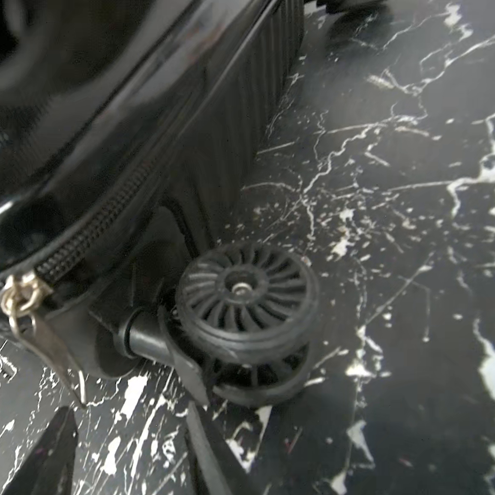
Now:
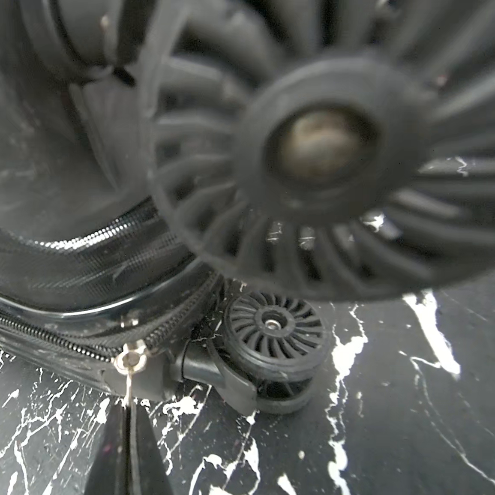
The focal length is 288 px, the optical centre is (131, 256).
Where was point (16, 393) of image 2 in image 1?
[11, 425]
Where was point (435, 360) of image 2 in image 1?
out of view
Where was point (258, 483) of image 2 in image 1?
out of view
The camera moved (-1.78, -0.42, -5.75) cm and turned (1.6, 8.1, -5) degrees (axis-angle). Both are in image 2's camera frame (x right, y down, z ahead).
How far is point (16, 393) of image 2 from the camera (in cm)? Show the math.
In image 1: (11, 425)
Lens distortion: small, but non-square pixels can throw off triangulation
Estimated depth ≈ 21.5 cm
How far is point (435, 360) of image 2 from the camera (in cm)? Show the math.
In image 1: out of view, so can't triangulate
Estimated depth ≈ 15.7 cm
